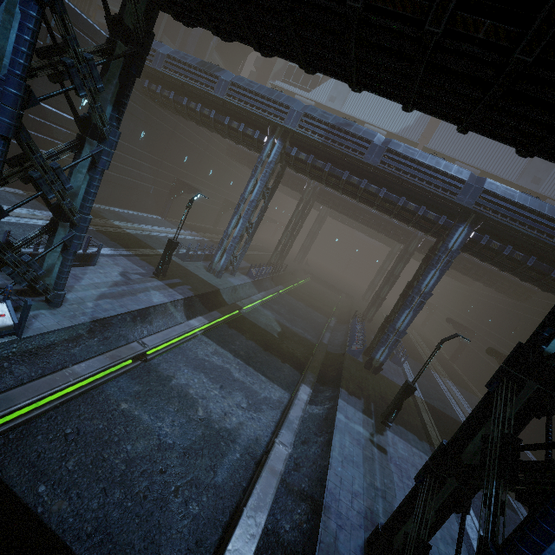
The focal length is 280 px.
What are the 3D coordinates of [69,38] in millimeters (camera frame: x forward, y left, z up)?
(6699, 5014, 5768)

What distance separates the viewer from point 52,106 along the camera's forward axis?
61.2 ft

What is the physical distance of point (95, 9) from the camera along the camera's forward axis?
31859mm

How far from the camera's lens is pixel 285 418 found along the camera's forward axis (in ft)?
36.9

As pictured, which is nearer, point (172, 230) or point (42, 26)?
point (42, 26)

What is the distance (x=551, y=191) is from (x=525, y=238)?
29.9m

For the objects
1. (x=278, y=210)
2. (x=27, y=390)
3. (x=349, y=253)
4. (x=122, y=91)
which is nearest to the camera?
(x=27, y=390)

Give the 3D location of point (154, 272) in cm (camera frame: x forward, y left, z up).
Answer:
(1669, 738, 29)

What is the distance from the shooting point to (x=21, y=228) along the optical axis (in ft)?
47.1

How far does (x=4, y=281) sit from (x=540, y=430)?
32.8 m

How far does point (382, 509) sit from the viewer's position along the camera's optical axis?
8.91m

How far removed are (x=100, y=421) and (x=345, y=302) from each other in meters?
39.5

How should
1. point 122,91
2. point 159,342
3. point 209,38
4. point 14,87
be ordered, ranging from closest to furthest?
point 14,87, point 122,91, point 159,342, point 209,38

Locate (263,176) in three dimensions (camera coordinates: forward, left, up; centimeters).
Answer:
(2023, 104, 737)

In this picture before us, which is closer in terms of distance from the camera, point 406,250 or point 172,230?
point 172,230

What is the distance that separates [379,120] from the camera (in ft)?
133

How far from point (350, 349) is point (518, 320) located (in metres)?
21.5

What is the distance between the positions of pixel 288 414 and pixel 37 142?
76.3 ft

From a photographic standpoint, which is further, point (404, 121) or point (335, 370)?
point (404, 121)

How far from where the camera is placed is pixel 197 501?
24.8 feet

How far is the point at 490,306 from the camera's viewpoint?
35250mm

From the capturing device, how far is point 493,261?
1717 centimetres

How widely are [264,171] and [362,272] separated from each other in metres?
60.4
